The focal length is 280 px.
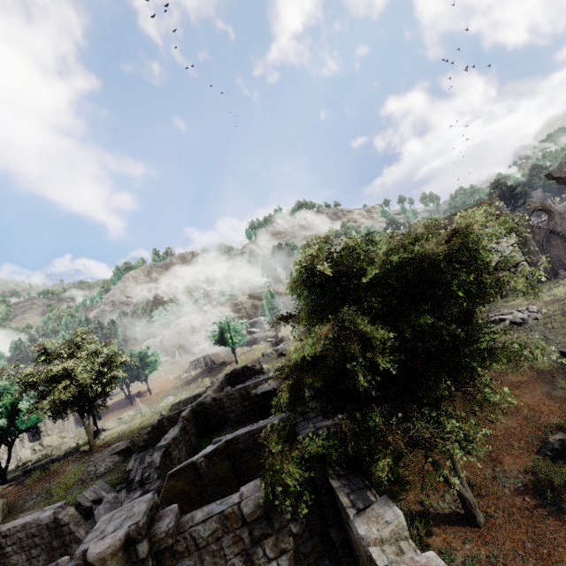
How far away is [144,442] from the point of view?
22188 millimetres

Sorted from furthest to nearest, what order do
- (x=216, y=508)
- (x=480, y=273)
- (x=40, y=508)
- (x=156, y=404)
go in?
(x=156, y=404) → (x=40, y=508) → (x=480, y=273) → (x=216, y=508)

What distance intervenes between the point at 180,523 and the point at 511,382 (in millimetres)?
16567

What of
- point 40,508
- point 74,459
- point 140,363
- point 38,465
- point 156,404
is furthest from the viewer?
point 140,363

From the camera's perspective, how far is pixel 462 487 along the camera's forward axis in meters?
9.02

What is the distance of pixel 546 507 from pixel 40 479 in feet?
108

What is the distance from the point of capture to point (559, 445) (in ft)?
32.9

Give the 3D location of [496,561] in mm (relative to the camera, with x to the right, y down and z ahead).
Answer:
(5908, 7694, 7828)

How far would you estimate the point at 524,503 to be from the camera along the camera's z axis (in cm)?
898

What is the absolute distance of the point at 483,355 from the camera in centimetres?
752

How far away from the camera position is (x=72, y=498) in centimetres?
1791

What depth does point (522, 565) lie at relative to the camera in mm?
7543

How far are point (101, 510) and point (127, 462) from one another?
22.0 feet

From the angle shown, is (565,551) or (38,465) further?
(38,465)

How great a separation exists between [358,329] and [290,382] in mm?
2762

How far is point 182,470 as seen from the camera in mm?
12266

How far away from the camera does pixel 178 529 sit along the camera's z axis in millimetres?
6320

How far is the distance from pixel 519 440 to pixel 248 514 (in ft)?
37.1

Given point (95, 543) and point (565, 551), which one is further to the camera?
point (565, 551)

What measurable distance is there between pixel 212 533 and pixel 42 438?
52.7 metres

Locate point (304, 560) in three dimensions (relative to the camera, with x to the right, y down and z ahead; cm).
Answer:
(49, 629, 642)

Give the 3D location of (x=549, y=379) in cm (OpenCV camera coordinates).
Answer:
(1308, 475, 1388)

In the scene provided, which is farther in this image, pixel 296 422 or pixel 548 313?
pixel 548 313
